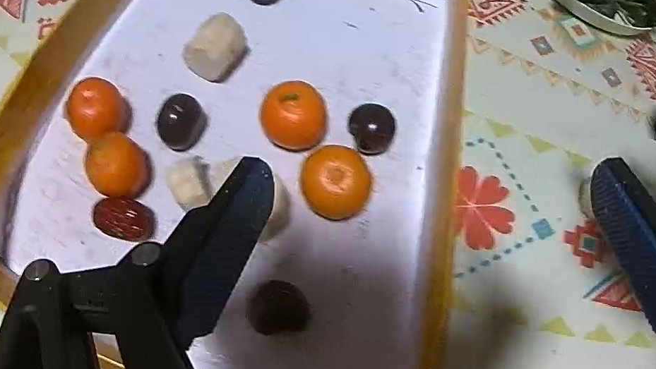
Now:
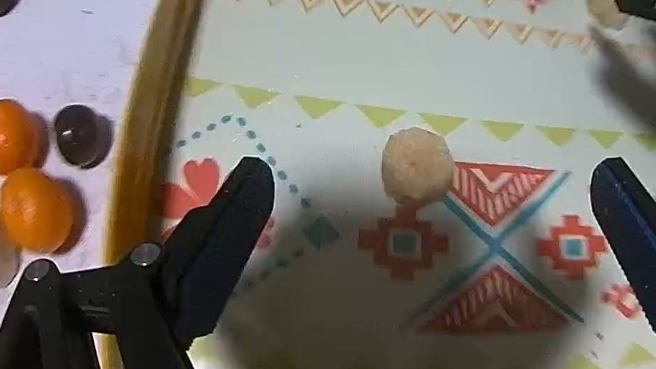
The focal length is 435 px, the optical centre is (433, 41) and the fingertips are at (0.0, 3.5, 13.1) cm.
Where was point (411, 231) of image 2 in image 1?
[593, 237]
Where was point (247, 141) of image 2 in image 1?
[496, 159]
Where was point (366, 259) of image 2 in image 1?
[568, 250]
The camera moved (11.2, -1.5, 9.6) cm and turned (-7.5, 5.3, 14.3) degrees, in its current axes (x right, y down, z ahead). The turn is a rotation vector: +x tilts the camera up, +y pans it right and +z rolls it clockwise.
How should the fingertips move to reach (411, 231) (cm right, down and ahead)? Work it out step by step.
In image 1: (593, 237)
Lens distortion: too large to triangulate
Depth by eye ≈ 17.2 cm
Right of the camera ≈ -0.9 cm
Down from the camera ≈ 8.0 cm
Offset = (right, down, depth) − fingertips = (-0.9, 8.0, 17.2) − (0.0, 3.5, 13.1) = (-0.9, 4.5, 4.1) cm
Between the fingers? no
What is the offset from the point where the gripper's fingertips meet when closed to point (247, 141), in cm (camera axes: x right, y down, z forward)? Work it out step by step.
In image 1: (496, 159)
Lens distortion: too large to triangulate
Depth by eye ≈ 18.1 cm
Right of the camera ≈ -8.4 cm
Down from the camera ≈ 4.5 cm
Offset = (right, down, depth) − fingertips = (-8.4, 4.5, 18.1) − (0.0, 3.5, 13.1) = (-8.4, 1.0, 5.0) cm
Between the fingers? no
